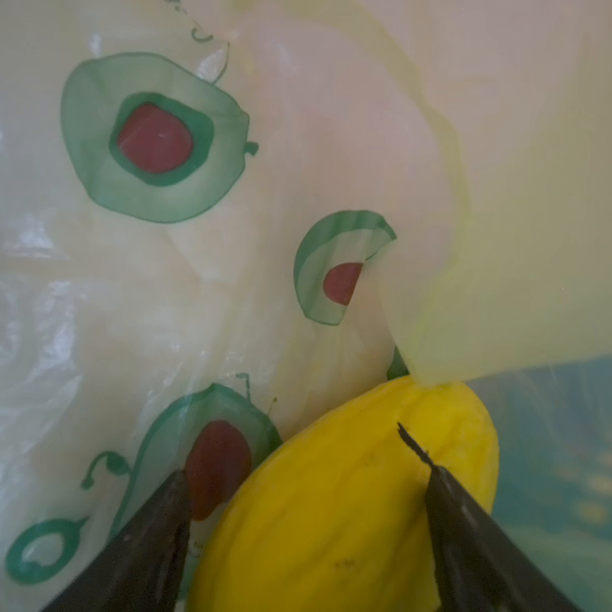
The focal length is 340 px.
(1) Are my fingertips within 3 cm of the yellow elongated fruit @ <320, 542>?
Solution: Yes
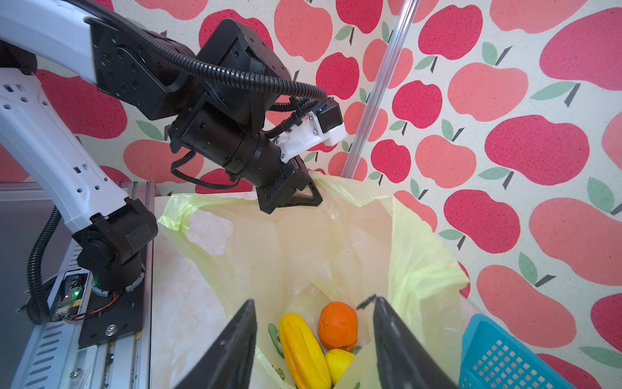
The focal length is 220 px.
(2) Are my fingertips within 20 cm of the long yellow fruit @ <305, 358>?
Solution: No
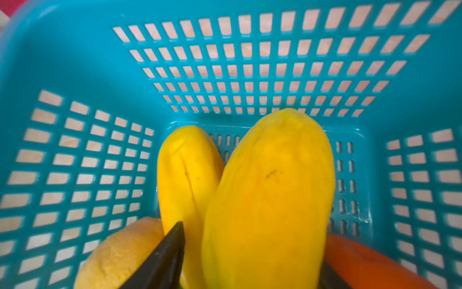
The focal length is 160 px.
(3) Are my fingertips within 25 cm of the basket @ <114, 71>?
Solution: Yes
